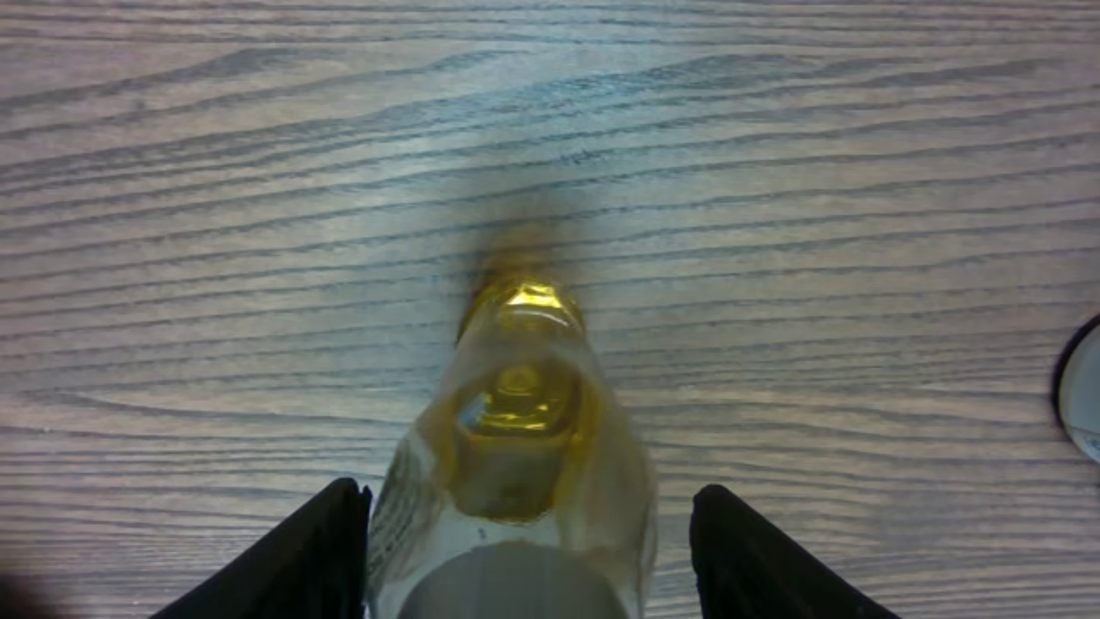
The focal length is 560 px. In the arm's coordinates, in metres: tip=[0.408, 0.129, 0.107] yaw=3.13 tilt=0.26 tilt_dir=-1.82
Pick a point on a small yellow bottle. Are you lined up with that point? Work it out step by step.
Small yellow bottle: at (513, 533)
Spot straight below the gripper: (526, 349)
Offset right in the image ≈ -0.005 m
Offset up in the image ≈ 0.011 m, ignoring height (the point only appears below the landing spot because of the viewpoint)
Image right, in the arm's axes = (cos(yaw), sin(yaw)) = (cos(3.13), sin(3.13)) = (-1.000, 0.012)
Image up, in the arm's axes = (-sin(yaw), cos(yaw)) = (-0.012, -1.000)
Move = offset right × image right + offset up × image up = -0.005 × (-1.000, 0.012) + 0.011 × (-0.012, -1.000) = (0.005, -0.011) m
New position = tip + move = (0.408, 0.129) + (0.005, -0.011) = (0.413, 0.118) m
Length of the move = √(0.005² + (-0.011)²) = 0.012 m
Lined up (within 0.02 m)? 0.012 < 0.02, so yes
